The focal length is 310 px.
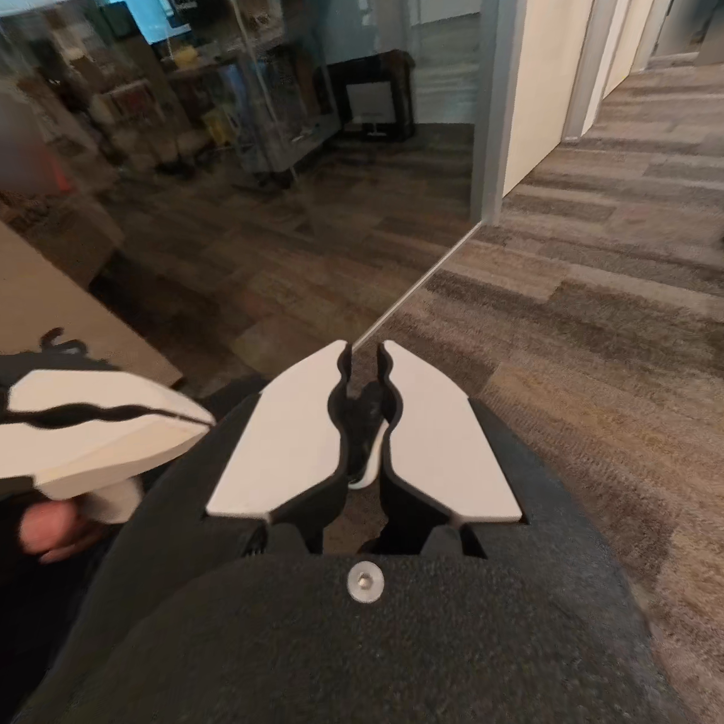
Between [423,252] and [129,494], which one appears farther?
[423,252]

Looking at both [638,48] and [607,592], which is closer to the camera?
[607,592]

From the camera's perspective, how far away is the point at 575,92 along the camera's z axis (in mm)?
1696

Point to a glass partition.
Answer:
(275, 113)

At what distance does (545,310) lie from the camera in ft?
3.655

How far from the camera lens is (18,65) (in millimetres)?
2443

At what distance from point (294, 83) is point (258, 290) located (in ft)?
6.544

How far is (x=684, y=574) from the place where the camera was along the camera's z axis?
0.618m

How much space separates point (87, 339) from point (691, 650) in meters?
1.429

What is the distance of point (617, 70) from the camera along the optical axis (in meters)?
2.096

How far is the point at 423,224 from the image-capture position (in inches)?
65.16

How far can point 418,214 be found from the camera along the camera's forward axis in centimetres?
173.5

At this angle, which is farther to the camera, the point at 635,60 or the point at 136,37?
the point at 136,37

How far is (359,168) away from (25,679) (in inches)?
105.78

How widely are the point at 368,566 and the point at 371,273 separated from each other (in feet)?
4.944

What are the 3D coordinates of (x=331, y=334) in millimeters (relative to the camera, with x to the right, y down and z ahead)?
(-126, -115, 1286)

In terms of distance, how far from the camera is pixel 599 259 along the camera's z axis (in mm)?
1210

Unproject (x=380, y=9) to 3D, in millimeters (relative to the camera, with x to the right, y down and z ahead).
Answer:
(125, -2372, 2102)
